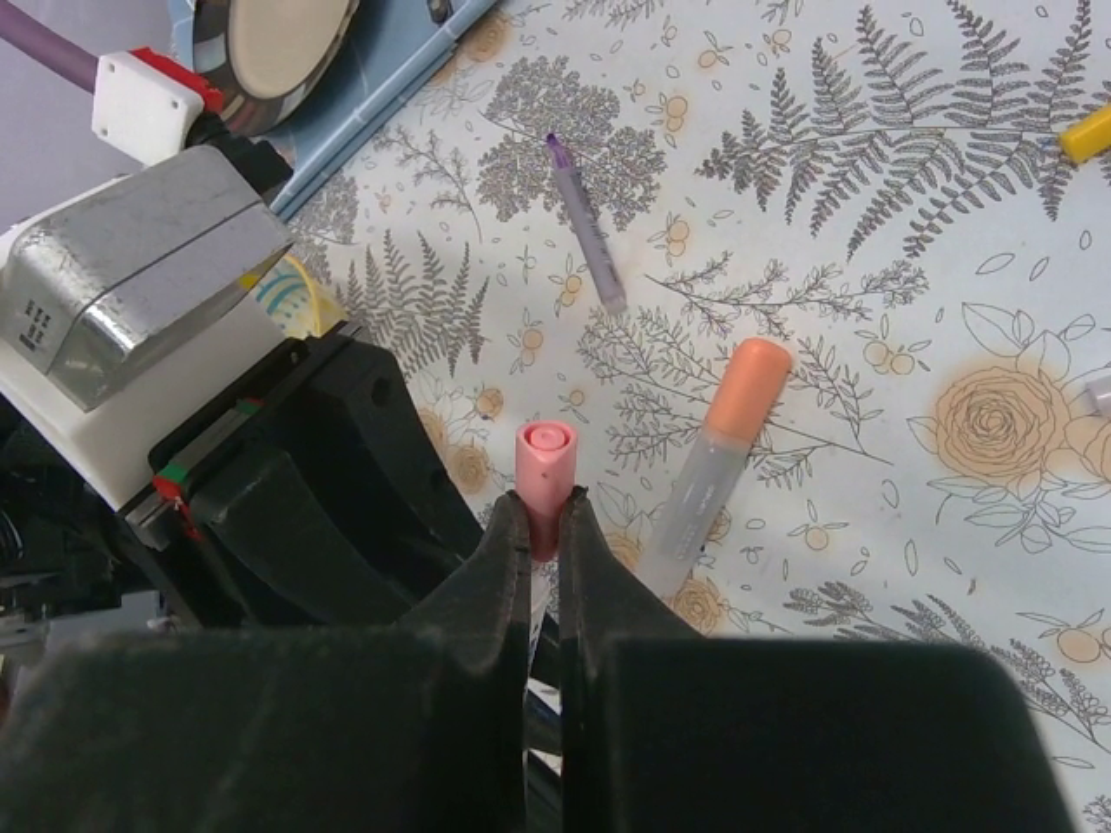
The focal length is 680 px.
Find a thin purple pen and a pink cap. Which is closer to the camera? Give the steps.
Thin purple pen: at (584, 224), depth: about 33.5 cm
Pink cap: at (545, 446), depth: about 13.4 cm
Compare the depths: 13.4 < 33.5
Answer: pink cap
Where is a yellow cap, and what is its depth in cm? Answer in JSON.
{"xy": [1085, 139], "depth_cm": 22.4}
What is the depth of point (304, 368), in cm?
16.9
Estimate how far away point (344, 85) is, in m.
0.459
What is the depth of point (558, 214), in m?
0.357
